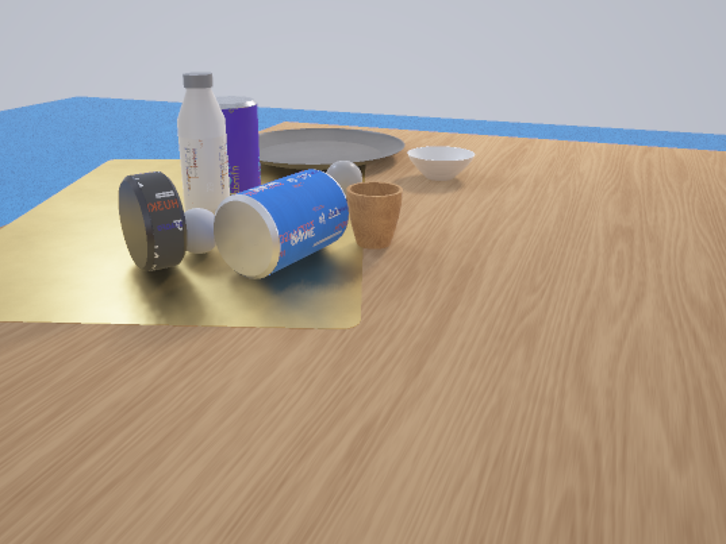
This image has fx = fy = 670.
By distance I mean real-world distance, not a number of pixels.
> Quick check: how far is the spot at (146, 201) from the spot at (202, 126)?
15.9 cm
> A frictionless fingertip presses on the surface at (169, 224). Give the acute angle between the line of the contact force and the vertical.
79°
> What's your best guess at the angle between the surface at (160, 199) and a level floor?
48°
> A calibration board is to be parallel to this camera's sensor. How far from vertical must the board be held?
23°
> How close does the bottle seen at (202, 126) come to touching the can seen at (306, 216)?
8.9 cm
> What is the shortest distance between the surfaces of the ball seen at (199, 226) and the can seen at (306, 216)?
2.2 cm
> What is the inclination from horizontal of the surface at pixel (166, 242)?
81°
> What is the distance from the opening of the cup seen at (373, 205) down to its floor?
4.9 cm
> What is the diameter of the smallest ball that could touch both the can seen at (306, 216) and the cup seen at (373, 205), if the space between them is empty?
0.5 cm
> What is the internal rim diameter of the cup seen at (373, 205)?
4.7 cm
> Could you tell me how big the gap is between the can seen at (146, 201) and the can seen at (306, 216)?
2.3 cm
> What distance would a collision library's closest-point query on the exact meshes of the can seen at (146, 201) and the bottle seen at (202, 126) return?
8.2 cm
